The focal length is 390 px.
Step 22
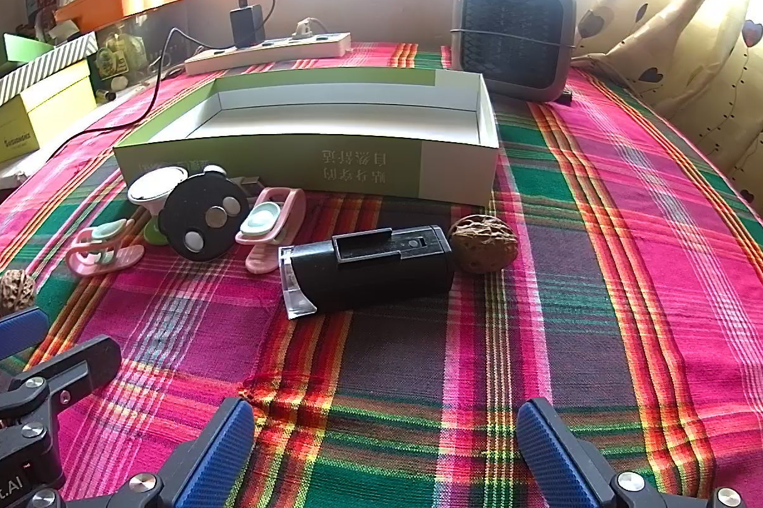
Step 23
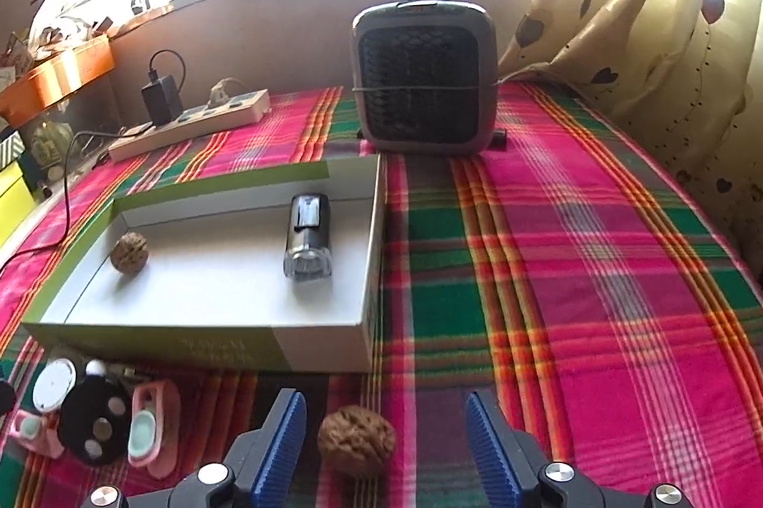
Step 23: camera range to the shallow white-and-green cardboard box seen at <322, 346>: 16 cm
